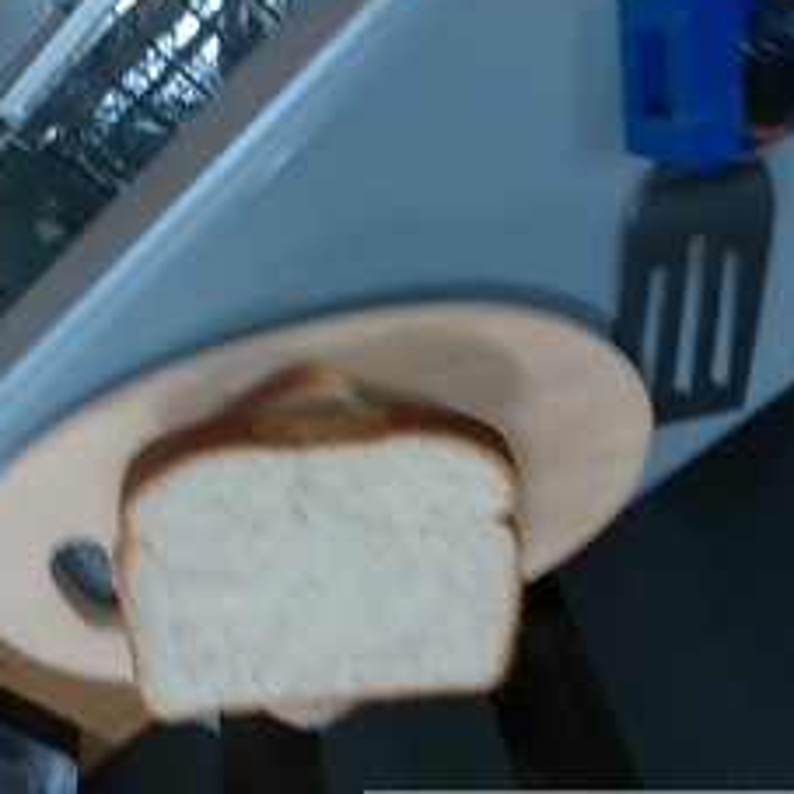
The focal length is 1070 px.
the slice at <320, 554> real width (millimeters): 101
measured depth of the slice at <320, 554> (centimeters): 27
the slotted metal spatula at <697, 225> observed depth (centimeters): 29
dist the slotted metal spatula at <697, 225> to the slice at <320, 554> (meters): 0.14
